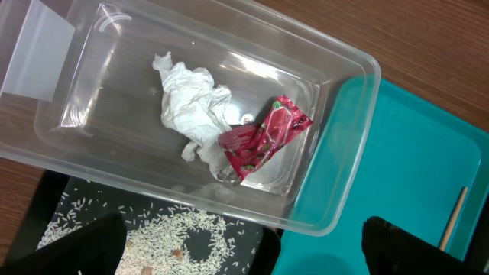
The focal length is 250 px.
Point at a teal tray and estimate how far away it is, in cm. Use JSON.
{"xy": [425, 160], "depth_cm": 38.5}
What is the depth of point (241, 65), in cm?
31.6
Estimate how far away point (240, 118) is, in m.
0.316
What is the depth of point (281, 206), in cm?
33.6
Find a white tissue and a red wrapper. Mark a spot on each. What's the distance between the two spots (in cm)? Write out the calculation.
White tissue: pixel (194, 102), depth ≈ 26.2 cm
Red wrapper: pixel (252, 142), depth ≈ 28.8 cm
Offset across the image ≈ 7.5 cm
Depth offset = 28.8 - 26.2 = 2.6 cm
Total distance = √(offset across the image² + depth offset²) = √(7.5² + 2.6²) = 7.9 cm
